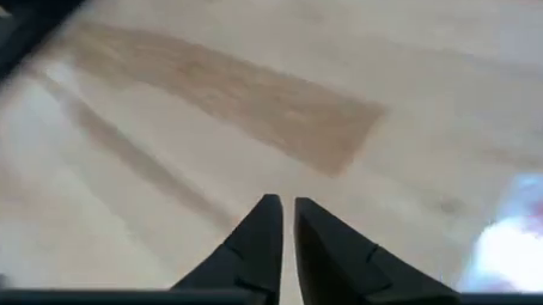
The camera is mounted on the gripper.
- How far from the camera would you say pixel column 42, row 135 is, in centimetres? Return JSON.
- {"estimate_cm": 32.8}
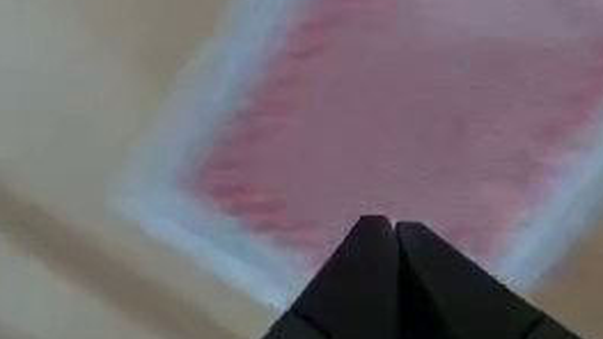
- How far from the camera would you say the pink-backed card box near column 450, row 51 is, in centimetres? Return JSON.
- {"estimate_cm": 13.0}
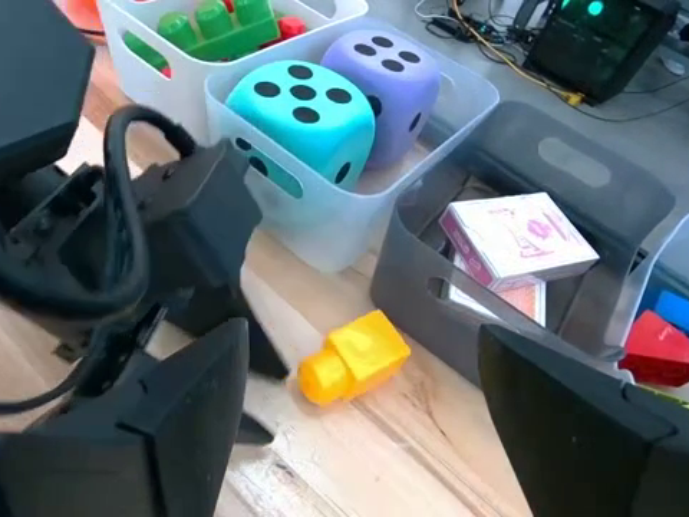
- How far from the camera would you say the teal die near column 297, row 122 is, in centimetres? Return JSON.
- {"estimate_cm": 27.6}
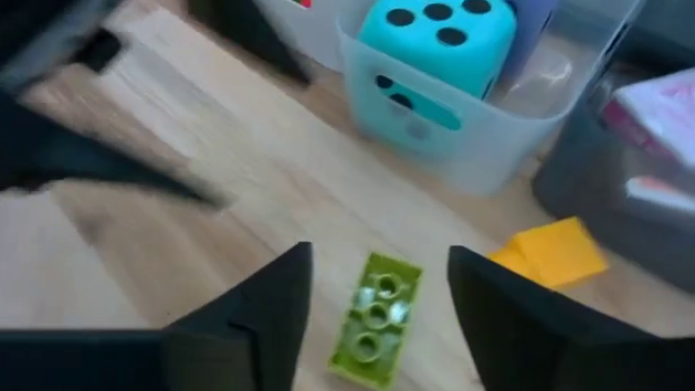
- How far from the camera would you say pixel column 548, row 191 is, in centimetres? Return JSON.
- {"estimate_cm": 22.1}
